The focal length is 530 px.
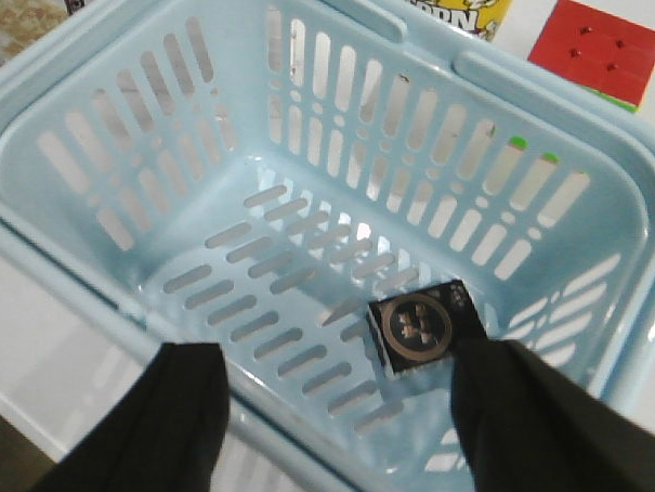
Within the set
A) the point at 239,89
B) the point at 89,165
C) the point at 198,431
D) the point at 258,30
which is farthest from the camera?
the point at 239,89

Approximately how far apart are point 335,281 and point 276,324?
2.19 inches

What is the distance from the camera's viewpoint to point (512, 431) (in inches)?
3.37

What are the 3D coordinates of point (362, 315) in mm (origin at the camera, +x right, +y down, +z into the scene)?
(26, 52, 397)

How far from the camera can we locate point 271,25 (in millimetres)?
350

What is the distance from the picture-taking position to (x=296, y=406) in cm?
36.8

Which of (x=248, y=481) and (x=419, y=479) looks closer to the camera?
(x=419, y=479)

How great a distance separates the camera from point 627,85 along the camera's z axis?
39.9cm

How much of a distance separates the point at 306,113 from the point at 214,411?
1.017 ft

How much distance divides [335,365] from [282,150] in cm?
18.2

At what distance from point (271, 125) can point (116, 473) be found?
0.372m

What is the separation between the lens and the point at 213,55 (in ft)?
1.150

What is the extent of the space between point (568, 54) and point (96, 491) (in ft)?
1.441

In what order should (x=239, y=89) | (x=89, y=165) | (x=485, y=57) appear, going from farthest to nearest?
(x=239, y=89) > (x=89, y=165) > (x=485, y=57)

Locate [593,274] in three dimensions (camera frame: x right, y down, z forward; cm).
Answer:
(14.0, 1.5, 28.2)

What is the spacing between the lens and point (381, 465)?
1.157 feet

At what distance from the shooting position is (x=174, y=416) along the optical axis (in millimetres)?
89

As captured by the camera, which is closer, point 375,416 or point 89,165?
point 89,165

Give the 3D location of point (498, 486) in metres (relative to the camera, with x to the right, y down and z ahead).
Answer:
(0.027, 0.038, 0.085)

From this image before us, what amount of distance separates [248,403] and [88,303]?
7.6 cm

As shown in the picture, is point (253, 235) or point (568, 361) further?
point (253, 235)

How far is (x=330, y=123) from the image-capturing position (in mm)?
379

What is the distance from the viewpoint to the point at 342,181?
1.392 feet
